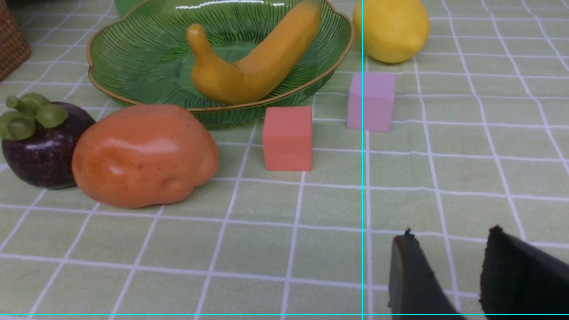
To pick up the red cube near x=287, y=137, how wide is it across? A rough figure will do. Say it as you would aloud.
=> three centimetres
